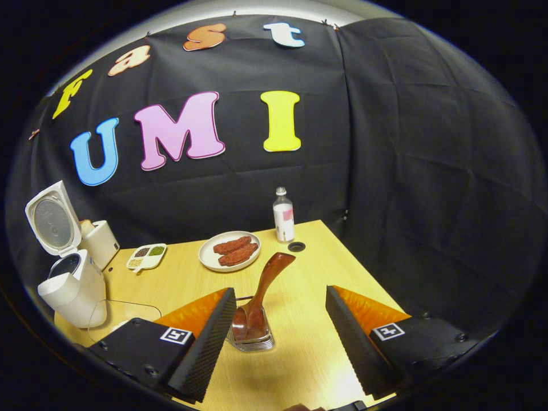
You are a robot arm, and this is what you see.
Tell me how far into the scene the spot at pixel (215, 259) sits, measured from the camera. 20.5 inches
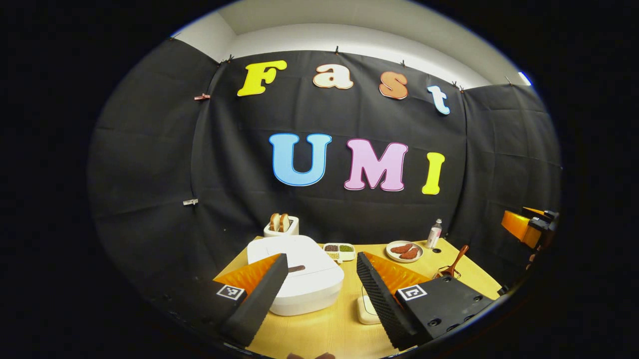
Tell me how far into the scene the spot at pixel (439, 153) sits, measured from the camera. 31.5 inches
